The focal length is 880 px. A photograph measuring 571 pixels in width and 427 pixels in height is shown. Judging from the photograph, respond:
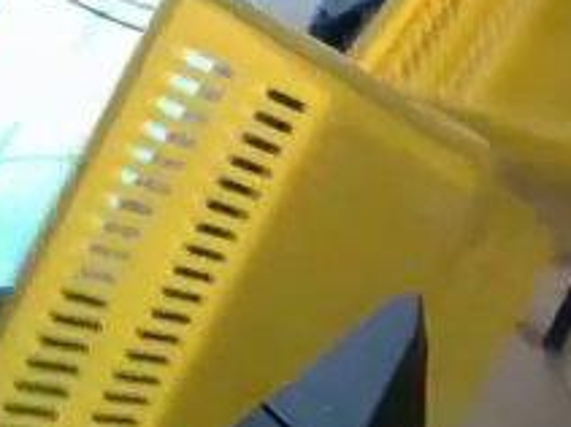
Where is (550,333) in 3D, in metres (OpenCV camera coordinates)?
(0.142, 0.065, 0.454)

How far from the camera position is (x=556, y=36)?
0.355m

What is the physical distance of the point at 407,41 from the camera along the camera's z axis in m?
0.342

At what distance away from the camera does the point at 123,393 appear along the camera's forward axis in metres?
0.241

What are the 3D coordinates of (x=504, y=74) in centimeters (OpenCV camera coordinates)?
(9.4, -6.0, 36.3)

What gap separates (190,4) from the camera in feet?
0.769

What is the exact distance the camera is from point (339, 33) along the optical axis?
69.0 cm

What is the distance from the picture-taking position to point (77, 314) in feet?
0.796

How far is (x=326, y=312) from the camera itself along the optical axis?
247 millimetres

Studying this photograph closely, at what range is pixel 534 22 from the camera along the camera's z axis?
0.366m

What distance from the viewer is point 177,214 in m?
0.243

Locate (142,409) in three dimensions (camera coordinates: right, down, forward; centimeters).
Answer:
(-3.5, 5.1, 24.0)
